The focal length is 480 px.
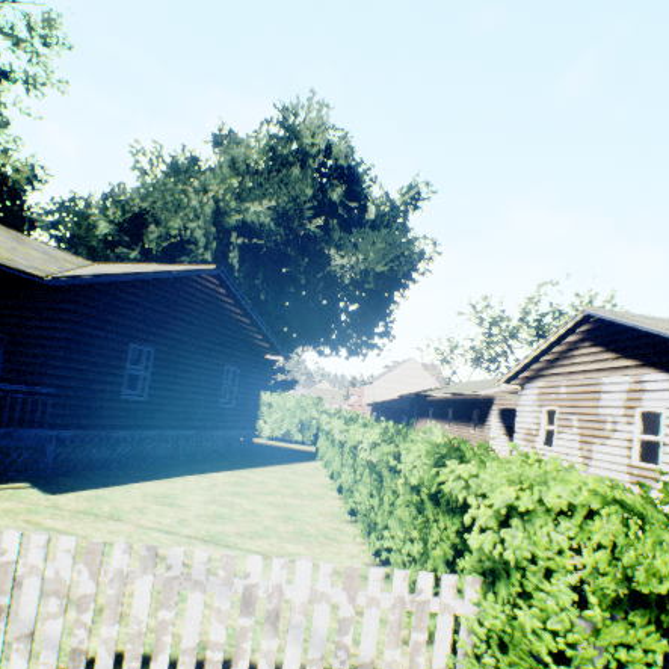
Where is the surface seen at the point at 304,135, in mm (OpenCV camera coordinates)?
(-2696, -17479, 44438)

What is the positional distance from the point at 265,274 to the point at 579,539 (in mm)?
33690

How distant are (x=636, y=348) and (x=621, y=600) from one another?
12643 mm

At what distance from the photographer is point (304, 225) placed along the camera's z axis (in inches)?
1604

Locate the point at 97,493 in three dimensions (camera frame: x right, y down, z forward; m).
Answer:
(-5.15, 3.45, 10.25)

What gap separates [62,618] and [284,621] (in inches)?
105

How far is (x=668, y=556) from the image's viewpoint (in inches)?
123

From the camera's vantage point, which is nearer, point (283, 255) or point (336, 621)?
point (336, 621)

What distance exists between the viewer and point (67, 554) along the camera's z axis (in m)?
3.42

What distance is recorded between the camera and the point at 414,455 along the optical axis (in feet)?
19.6

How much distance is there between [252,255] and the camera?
36391 mm

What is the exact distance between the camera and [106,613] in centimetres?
338

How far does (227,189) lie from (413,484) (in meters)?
30.6

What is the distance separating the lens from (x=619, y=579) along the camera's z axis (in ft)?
10.3

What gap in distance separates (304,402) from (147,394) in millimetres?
14863

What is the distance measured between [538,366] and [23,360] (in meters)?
17.4

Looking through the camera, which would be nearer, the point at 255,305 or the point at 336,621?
the point at 336,621

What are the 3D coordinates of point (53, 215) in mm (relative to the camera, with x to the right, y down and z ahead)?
(-21344, -8931, 37670)

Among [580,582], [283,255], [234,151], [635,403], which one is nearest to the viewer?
[580,582]

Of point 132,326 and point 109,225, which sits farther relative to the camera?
point 109,225

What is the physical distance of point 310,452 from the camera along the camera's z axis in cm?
2496

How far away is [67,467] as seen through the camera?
12.1 metres

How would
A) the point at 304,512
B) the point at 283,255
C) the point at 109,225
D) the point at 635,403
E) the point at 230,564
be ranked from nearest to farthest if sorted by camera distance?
the point at 230,564 < the point at 304,512 < the point at 635,403 < the point at 283,255 < the point at 109,225
